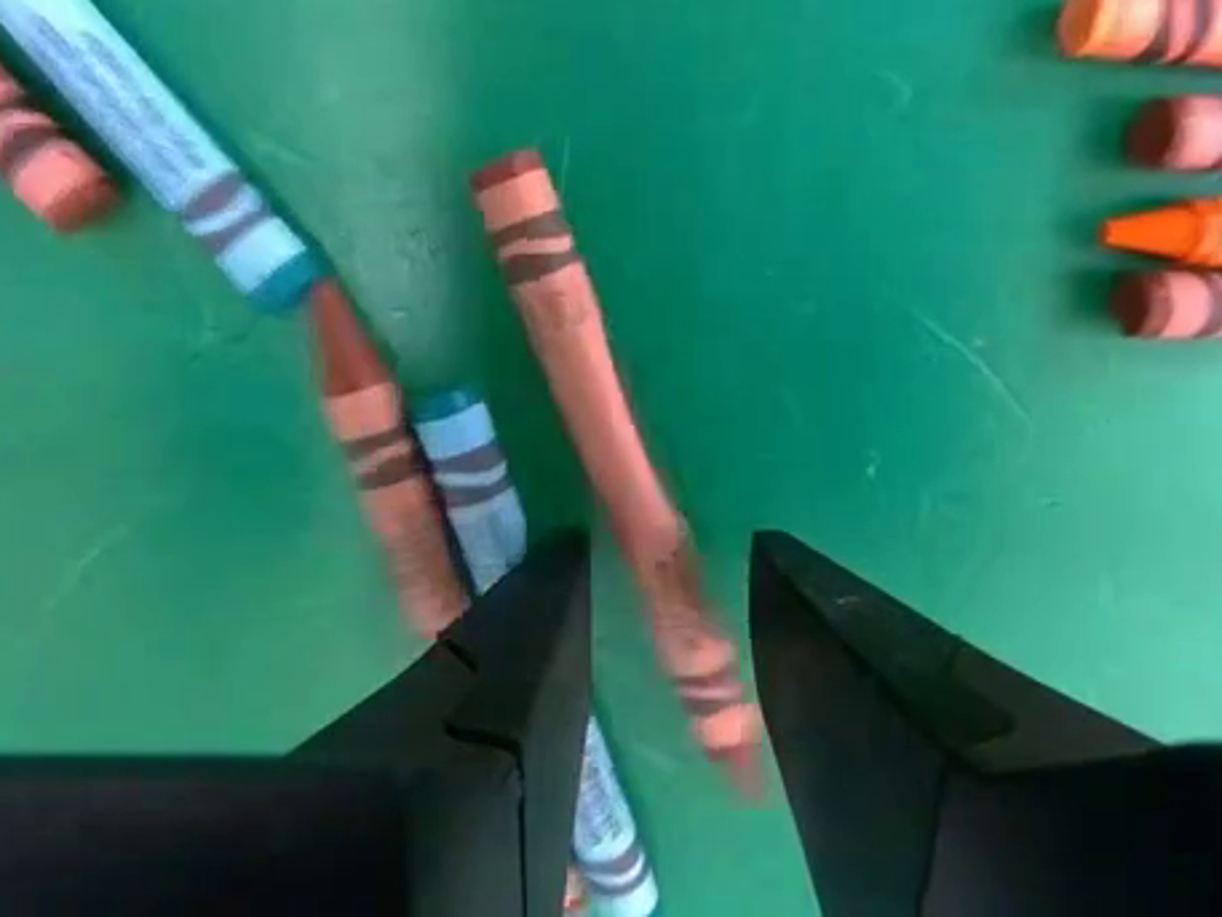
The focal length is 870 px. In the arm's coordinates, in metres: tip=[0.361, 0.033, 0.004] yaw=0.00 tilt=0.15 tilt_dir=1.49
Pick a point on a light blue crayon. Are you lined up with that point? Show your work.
Light blue crayon: pixel (471, 479)
Going straight down, the gripper lands at: (686, 567)
Offset right in the picture ≈ -0.026 m
Offset up in the picture ≈ 0.013 m
Picture right, in the arm's axes = (cos(yaw), sin(yaw)) = (cos(0.00), sin(0.00)) = (1.000, 0.000)
Picture up, in the arm's axes = (-sin(yaw), cos(yaw)) = (0.000, 1.000)
Move = offset right * picture right + offset up * picture up = -0.026 * (1.000, 0.000) + 0.013 * (0.000, 1.000) = (-0.026, 0.013) m
New position = tip + move = (0.361, 0.033) + (-0.026, 0.013) = (0.335, 0.046) m
Distance to move = sqrt((-0.026)^2 + 0.013^2) = 0.029 m
Lined up (within 0.02 m)? 0.029 >= 0.02, so no
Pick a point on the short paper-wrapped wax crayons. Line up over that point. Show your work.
Short paper-wrapped wax crayons: pixel (611, 463)
Going straight down, the gripper lands at: (686, 567)
Offset right in the picture ≈ -0.010 m
Offset up in the picture ≈ 0.014 m
Picture right, in the arm's axes = (cos(yaw), sin(yaw)) = (cos(0.00), sin(0.00)) = (1.000, 0.000)
Picture up, in the arm's axes = (-sin(yaw), cos(yaw)) = (0.000, 1.000)
Move = offset right * picture right + offset up * picture up = -0.010 * (1.000, 0.000) + 0.014 * (0.000, 1.000) = (-0.010, 0.014) m
New position = tip + move = (0.361, 0.033) + (-0.010, 0.014) = (0.351, 0.047) m
Distance to move = sqrt((-0.010)^2 + 0.014^2) = 0.017 m
Lined up before moving (within 0.02 m)? 0.017 < 0.02, so yes
